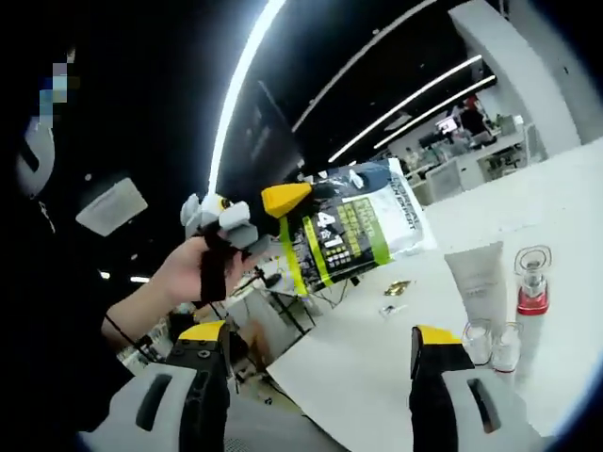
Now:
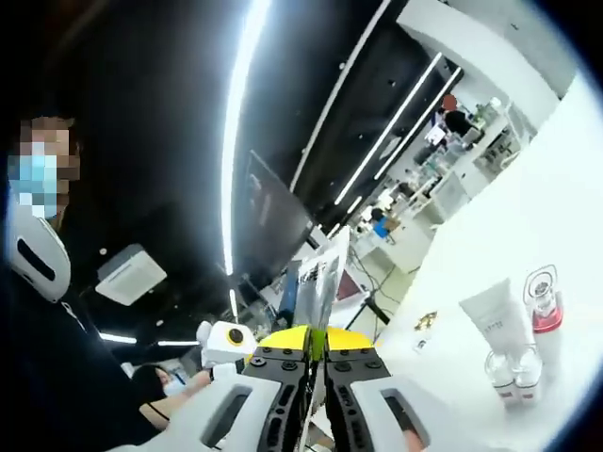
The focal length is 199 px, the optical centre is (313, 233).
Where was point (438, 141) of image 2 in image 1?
[447, 132]
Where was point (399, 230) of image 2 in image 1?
hidden
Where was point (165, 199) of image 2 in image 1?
[160, 126]
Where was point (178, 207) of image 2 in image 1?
[172, 136]
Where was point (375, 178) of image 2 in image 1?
[375, 147]
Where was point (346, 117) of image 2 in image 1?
[362, 81]
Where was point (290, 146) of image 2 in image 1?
[299, 92]
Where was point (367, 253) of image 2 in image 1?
hidden
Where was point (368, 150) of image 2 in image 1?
[375, 118]
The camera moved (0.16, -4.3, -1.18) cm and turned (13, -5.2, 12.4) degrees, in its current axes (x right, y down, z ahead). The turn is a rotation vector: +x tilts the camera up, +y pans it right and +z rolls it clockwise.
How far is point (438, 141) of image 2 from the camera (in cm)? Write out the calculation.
In image 1: (447, 132)
Lens distortion: too large to triangulate
Depth by eye ~ 382.3 cm
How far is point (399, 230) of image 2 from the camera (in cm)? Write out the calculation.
In image 1: hidden, so can't triangulate
Depth by eye ~ 259.4 cm
